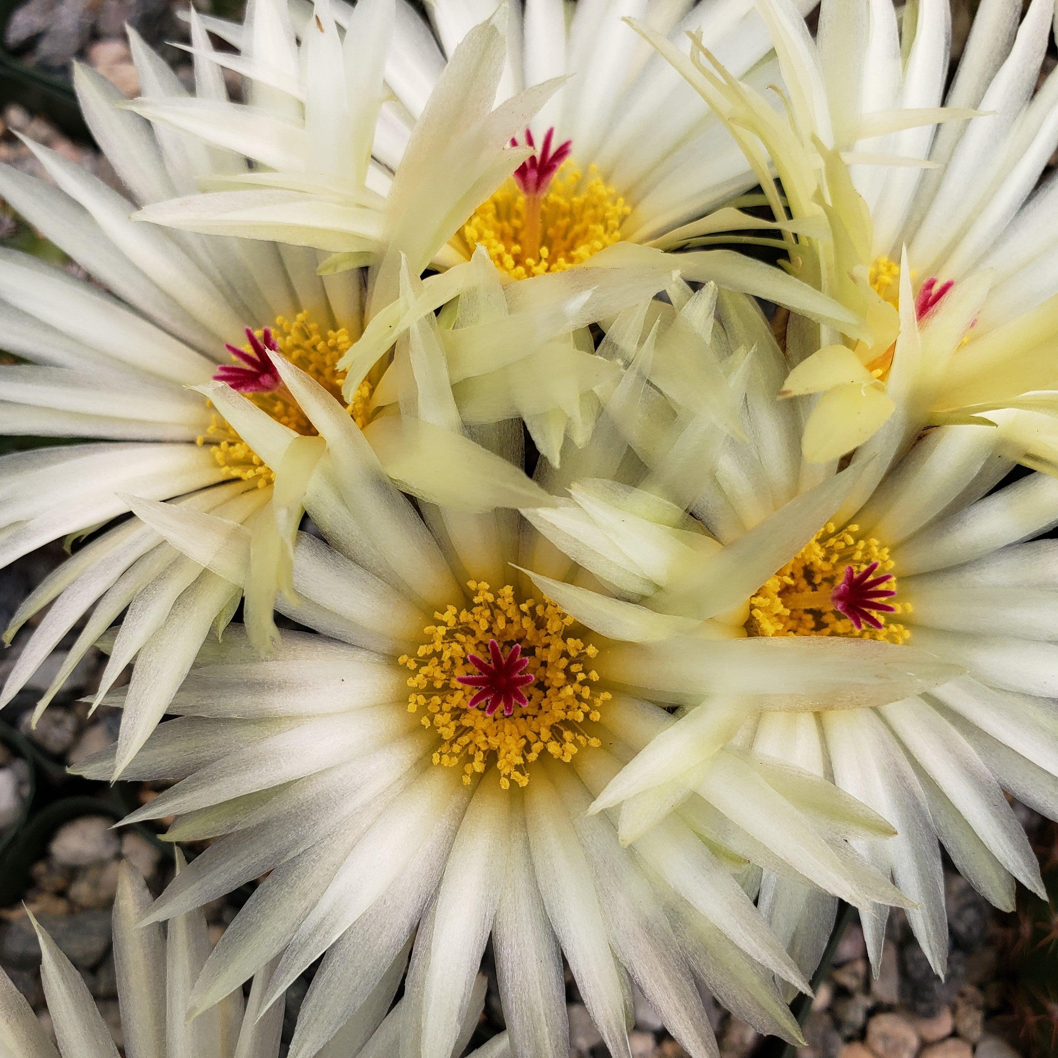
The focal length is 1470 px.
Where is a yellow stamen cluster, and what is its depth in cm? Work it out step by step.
Position in the image: (544, 695)
Edges: (427, 627), (597, 744)
Size in the image = sqrt((597 - 427)^2 + (744 - 627)^2) = 206 px
Physical size: about 2.0 cm
Distance from the camera = focal length * physical size / size in the image = 1470 * 2.0 / 206 = 14.3 cm
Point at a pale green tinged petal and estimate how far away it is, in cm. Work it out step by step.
Position in the image: (778, 671)
Edges: (606, 668), (958, 674)
Size in the image = sqrt((958 - 606)^2 + (674 - 668)^2) = 352 px
Physical size: about 2.8 cm
Distance from the camera = focal length * physical size / size in the image = 1470 * 2.8 / 352 = 11.7 cm
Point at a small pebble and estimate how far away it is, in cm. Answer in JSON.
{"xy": [85, 841], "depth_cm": 17.7}
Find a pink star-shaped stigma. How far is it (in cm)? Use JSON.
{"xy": [498, 679], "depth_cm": 13.7}
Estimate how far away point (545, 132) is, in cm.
15.1
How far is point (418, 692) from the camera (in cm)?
14.4
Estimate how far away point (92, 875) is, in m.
0.179
